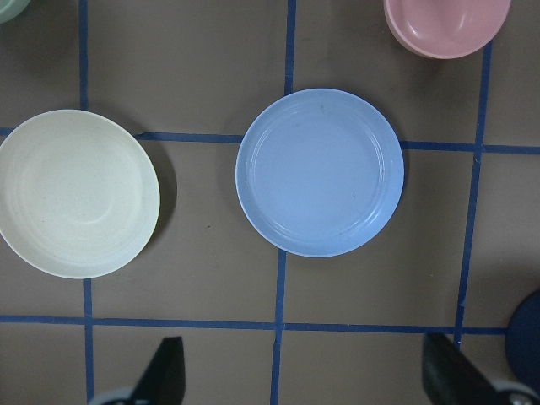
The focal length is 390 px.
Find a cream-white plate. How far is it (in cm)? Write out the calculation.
Pixel: (79, 189)
Edges: (79, 110), (79, 278)
Apparent span = 278 − 110 = 168 px
Actual span ≈ 20.2 cm
Depth = focal length × actual span / apparent span = 390 × 20.2 / 168 = 46.9 cm
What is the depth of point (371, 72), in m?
0.479
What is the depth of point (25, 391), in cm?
52.0
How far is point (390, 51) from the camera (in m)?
0.475
